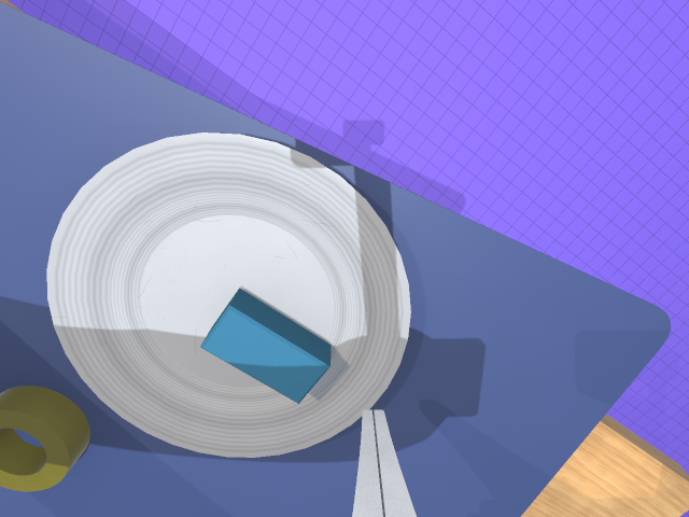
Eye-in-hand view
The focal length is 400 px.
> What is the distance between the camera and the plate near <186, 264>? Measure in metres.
0.192 meters
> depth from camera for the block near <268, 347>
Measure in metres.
0.182 meters
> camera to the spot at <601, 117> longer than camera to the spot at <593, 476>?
yes
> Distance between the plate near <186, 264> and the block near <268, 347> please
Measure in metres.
0.056 meters
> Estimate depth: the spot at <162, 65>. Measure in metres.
0.797 meters
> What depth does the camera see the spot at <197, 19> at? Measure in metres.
0.771 meters
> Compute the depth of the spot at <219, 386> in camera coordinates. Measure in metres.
0.216 meters
